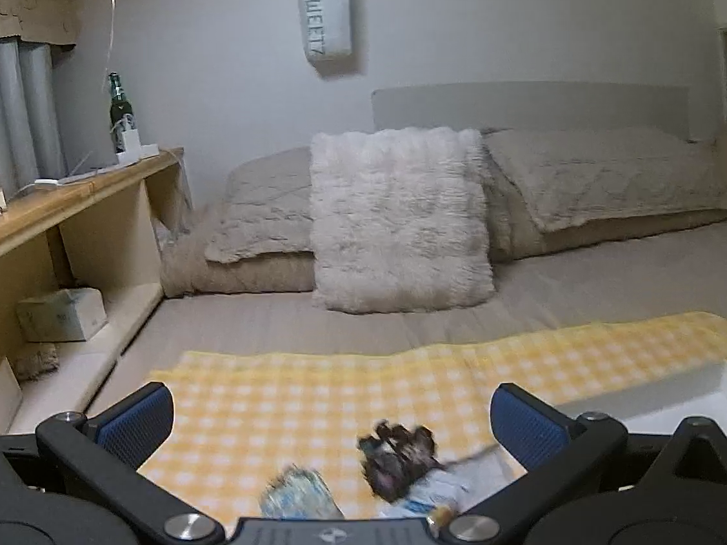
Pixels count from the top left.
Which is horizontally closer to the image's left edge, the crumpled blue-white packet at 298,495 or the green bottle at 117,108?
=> the green bottle
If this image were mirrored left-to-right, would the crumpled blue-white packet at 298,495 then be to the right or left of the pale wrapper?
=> right
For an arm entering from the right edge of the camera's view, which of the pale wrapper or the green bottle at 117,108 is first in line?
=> the pale wrapper
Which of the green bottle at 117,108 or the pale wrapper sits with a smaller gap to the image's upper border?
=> the green bottle
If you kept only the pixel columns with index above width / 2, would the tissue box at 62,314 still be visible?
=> no
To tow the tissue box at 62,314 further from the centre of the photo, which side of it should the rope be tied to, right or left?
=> left
